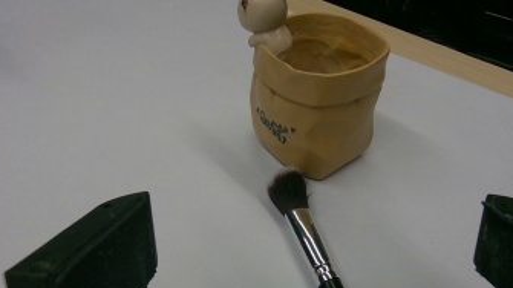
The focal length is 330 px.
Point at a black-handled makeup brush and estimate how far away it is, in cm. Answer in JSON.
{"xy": [287, 189], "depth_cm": 19.4}
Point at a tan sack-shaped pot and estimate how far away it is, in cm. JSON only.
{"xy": [316, 81], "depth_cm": 16.3}
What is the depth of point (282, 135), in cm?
20.0
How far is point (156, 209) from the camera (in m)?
0.202
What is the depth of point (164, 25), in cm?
38.5
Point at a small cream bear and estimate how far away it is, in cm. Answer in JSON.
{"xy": [273, 32], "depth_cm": 17.9}
